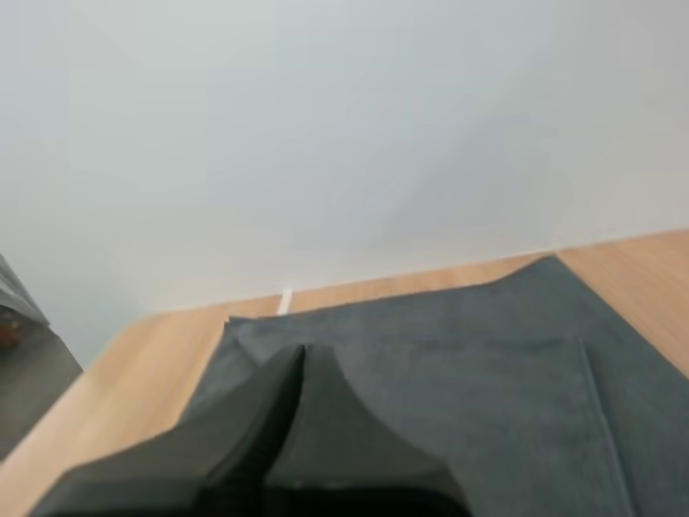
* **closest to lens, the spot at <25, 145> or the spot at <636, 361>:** spot at <636, 361>
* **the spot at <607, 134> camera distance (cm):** 42.4
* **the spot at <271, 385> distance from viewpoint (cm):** 9.2
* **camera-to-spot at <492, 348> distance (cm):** 35.4
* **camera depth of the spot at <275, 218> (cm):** 48.1
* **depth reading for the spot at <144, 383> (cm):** 41.3
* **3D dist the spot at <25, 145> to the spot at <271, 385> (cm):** 51.3
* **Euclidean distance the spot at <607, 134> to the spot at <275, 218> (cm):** 36.3
